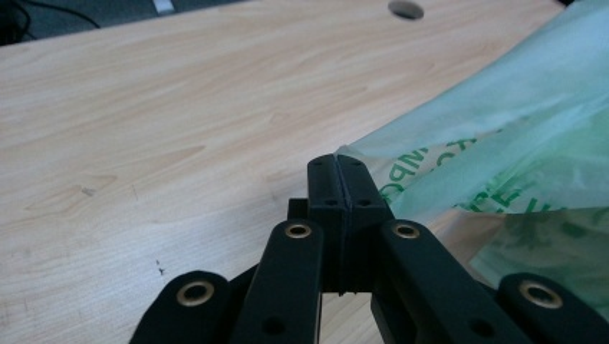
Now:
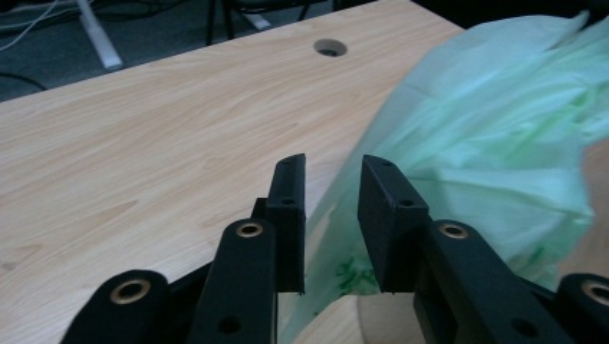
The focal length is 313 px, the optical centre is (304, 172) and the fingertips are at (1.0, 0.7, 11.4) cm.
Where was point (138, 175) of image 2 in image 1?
[206, 121]
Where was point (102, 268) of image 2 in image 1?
[172, 207]
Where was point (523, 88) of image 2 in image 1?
out of view
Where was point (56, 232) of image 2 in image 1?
[129, 167]
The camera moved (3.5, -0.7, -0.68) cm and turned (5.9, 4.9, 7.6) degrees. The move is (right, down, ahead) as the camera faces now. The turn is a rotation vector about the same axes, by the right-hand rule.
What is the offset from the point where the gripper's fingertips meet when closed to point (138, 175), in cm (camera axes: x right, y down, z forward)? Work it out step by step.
In image 1: (206, 121)
Lens distortion: small
Corrected for the turn = (206, 121) rotated by (-5.9, -4.9, -7.6) degrees = (173, 168)
Shift in x = 173 - 138 = 35 px
Pixels from centre = 173 - 304 = -131 px
Depth = (focal length × move right - pixels from centre × move ahead) / shift = (313 × 3.5 - (-131) × (-0.68)) / 35 = (1095.5 - 89.08) / 35 = 1006.42 / 35 = 28.8 cm
Right of the camera = (x - centre x) × depth / focal length = (138 - 304) × 28.8 / 313 = -15.3 cm
Down from the camera = (y - centre y) × depth / focal length = (175 - 172) × 28.8 / 313 = 0.3 cm
Offset = (right, down, depth) - fingertips = (-15.3, 0.3, 28.8) - (1.0, 0.7, 11.4) = (-16.3, -0.4, 17.4) cm
Would closing now pinch that exact spot? no
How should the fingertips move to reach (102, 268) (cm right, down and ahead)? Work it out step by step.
In image 1: (172, 207)
Lens distortion: small
Corrected for the turn = (172, 207) rotated by (-5.9, -4.9, -7.6) degrees = (145, 262)
Shift in x = 145 - 102 = 43 px
Pixels from centre = 145 - 304 = -159 px
Depth = (focal length × move right - pixels from centre × move ahead) / shift = (313 × 3.5 - (-159) × (-0.68)) / 43 = (1095.5 - 108.12) / 43 = 987.38 / 43 = 23.0 cm
Right of the camera ≈ -15.0 cm
Down from the camera ≈ 7.2 cm
Offset = (right, down, depth) - fingertips = (-15.0, 7.2, 23.0) - (1.0, 0.7, 11.4) = (-16.0, 6.5, 11.6) cm
Would closing now pinch that exact spot? no
